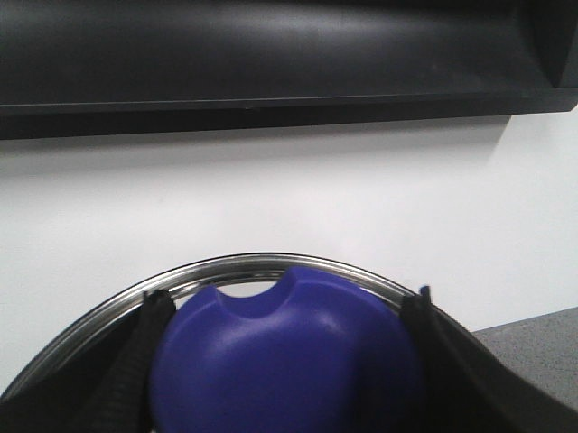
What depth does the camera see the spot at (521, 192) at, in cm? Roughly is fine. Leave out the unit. 53
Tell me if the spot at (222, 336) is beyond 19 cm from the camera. Nope
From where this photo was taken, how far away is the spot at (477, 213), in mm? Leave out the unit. 515
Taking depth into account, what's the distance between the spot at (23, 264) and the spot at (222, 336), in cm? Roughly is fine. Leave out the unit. 34
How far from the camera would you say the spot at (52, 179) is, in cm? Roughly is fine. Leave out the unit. 35
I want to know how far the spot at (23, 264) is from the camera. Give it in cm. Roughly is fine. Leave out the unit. 36
